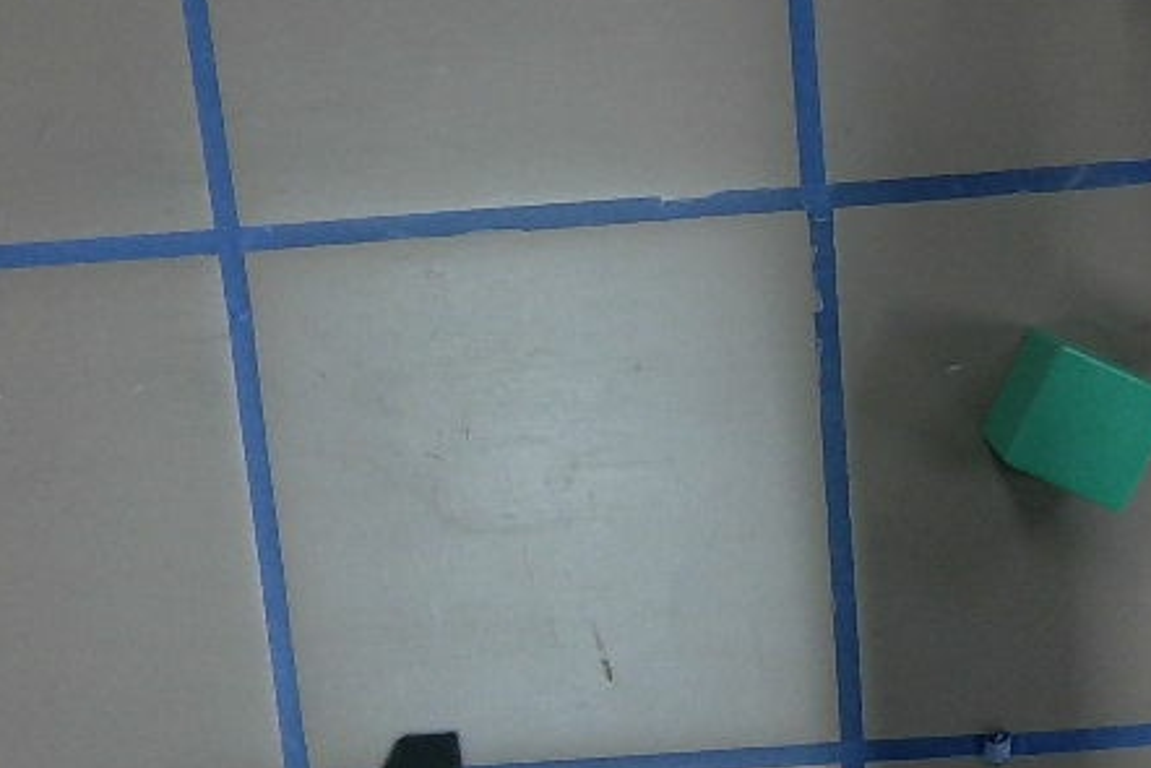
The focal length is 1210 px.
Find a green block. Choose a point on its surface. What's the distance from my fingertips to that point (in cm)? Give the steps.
Where the fingertips would meet: pixel (822, 753), depth ≈ 16.0 cm
Green block: pixel (1076, 420), depth ≈ 44.6 cm
Forward = object depth − fingertip depth = 44.6 − 16.0 = 28.6 cm
Right of the fingertips ≈ 11.6 cm
Down from the fingertips ≈ -2.0 cm
Straight-line distance = √(forward² + right² + down²) = √(28.6² + 11.6² + (-2.0)²) = 30.9 cm
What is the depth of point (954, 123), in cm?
48.2
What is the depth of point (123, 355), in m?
0.502
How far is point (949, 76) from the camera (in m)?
0.480
